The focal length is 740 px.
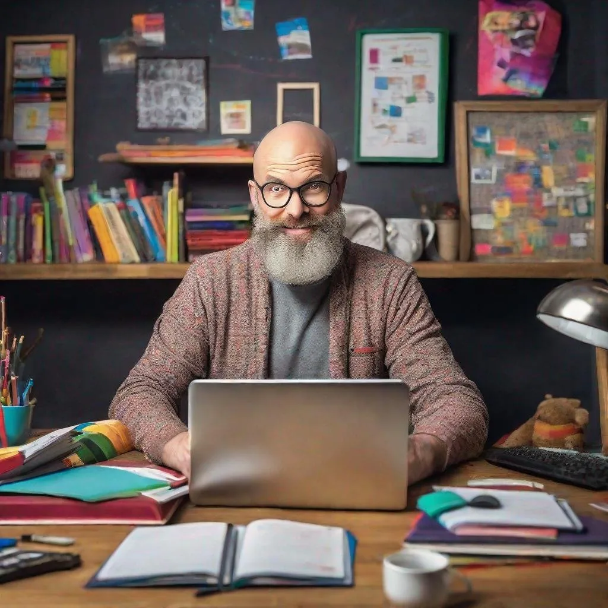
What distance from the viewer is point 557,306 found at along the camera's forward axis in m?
1.27

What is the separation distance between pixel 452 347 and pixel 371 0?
4.70 feet

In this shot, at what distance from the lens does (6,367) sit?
1637mm

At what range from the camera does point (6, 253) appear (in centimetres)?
280

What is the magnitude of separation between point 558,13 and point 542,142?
1.69 ft

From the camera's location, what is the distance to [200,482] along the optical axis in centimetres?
117

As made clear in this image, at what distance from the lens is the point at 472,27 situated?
2969 mm

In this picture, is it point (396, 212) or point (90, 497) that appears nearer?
point (90, 497)

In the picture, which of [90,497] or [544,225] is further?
[544,225]

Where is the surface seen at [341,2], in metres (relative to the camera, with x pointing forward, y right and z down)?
(2.97, 0.15, -1.20)

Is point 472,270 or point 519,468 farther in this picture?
point 472,270

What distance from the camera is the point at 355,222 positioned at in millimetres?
2760

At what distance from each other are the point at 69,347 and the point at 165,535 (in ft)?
7.33

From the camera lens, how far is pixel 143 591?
2.84 feet

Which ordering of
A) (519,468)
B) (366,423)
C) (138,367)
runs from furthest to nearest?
1. (138,367)
2. (519,468)
3. (366,423)

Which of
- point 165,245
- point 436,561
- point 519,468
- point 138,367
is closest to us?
point 436,561

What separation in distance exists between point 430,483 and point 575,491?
25cm

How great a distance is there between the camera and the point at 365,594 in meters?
0.87

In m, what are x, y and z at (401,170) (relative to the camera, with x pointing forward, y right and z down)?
(3.02, 0.39, -0.54)

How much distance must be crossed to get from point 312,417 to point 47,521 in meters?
0.43

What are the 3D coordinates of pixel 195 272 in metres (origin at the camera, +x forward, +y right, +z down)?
(1.97, -0.29, -0.08)

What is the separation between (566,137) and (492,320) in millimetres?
778

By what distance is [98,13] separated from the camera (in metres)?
3.01
